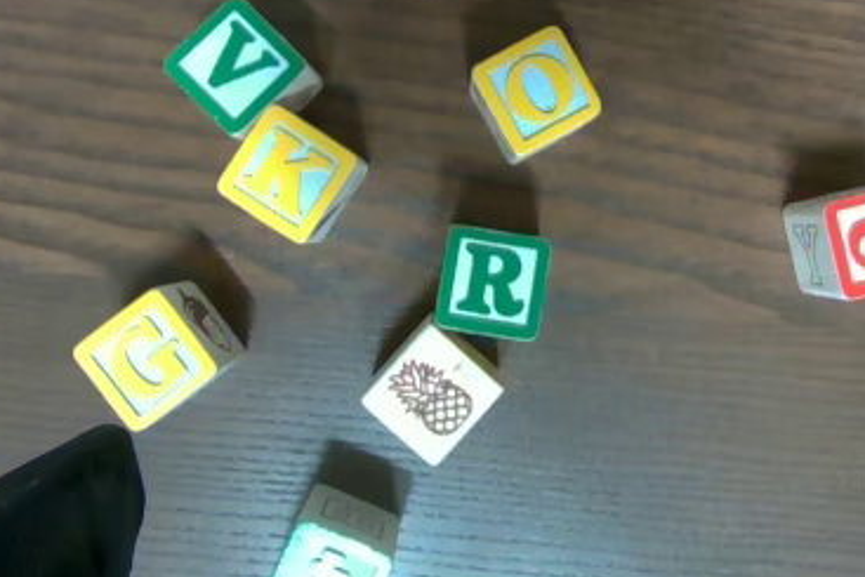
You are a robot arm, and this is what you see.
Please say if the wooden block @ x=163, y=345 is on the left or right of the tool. left
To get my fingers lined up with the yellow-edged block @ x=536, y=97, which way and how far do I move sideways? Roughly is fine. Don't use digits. ten millimetres right
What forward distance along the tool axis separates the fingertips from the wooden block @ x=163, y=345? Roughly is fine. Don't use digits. one hundred four millimetres
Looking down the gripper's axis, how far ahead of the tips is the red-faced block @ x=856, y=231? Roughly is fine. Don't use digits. one hundred thirty-one millimetres
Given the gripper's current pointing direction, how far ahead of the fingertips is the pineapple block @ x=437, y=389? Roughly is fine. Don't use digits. one hundred two millimetres
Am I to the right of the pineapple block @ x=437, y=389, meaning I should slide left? yes
